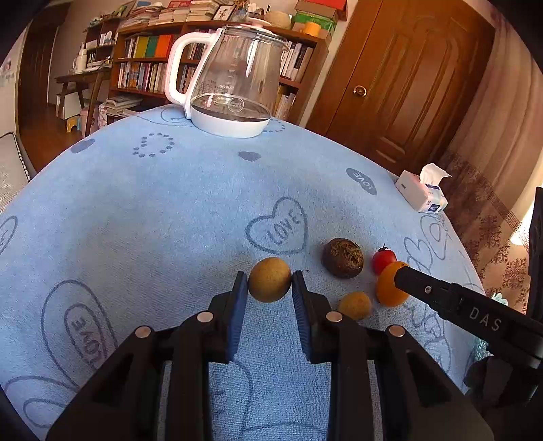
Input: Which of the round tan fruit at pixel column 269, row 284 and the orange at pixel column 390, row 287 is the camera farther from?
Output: the orange
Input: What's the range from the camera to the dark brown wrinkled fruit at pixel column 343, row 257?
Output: 173 mm
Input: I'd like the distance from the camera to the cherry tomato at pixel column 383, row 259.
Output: 190 mm
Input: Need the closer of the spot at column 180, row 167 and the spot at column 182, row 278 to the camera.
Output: the spot at column 182, row 278
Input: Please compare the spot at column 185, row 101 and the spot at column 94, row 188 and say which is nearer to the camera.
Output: the spot at column 94, row 188
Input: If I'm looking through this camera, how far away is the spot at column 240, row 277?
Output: 115 mm
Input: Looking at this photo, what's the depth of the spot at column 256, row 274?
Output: 119 mm
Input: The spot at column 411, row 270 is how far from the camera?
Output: 132 mm
